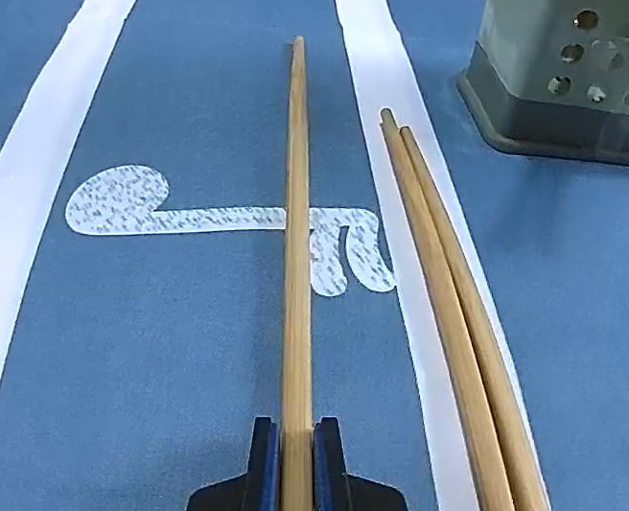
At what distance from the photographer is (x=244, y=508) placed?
89mm

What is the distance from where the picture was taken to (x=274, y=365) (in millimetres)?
143

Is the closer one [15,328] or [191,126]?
[15,328]

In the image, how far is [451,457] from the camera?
13.0 centimetres

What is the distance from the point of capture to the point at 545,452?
0.437 ft

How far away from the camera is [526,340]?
0.157m

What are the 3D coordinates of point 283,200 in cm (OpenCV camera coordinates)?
(-1.0, -1.7, 18.4)

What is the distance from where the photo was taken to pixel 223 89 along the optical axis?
0.734 ft

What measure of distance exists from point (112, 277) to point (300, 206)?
5.8 centimetres

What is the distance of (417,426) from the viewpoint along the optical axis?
0.445ft

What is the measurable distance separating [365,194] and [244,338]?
0.225 feet

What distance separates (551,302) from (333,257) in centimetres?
6.7

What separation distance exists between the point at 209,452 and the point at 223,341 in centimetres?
3.0

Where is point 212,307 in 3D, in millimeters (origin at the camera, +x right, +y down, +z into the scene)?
(-27, 13, 153)

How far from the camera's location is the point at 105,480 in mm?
117

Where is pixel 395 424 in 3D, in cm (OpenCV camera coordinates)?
(1.9, 4.0, 13.5)

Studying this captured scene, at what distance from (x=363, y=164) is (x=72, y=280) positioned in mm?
103

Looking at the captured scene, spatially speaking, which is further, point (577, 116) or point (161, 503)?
point (577, 116)

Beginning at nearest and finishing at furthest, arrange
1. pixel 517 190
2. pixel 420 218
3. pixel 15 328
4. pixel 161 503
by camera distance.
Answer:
pixel 161 503 < pixel 15 328 < pixel 420 218 < pixel 517 190

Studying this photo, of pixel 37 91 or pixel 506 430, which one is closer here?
pixel 506 430

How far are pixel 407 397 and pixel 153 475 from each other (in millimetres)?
63

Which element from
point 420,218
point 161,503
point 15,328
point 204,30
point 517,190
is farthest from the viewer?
point 204,30

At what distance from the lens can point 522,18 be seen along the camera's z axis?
0.190 m
